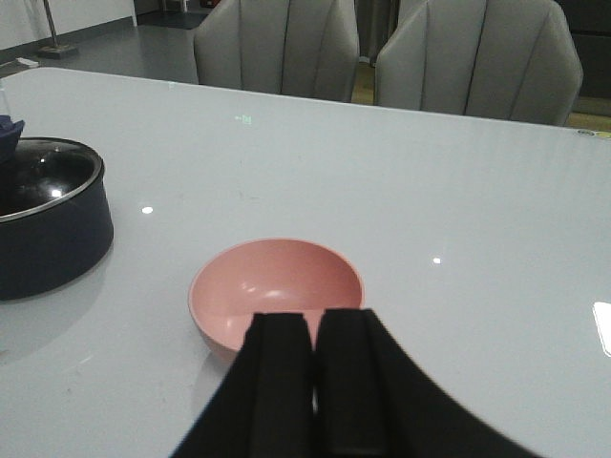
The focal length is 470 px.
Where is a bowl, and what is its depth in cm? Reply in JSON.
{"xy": [268, 276], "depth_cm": 41.1}
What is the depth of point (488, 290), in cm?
44.9
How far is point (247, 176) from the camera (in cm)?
63.8
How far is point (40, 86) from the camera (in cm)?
94.2
